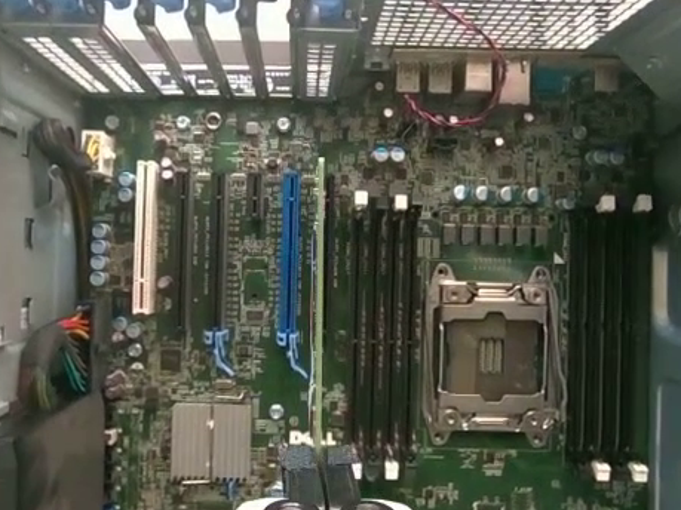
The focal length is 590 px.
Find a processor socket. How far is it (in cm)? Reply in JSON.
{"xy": [488, 344], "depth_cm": 33.0}
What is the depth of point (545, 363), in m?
0.326
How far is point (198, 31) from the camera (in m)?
0.239
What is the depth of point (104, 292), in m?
0.336
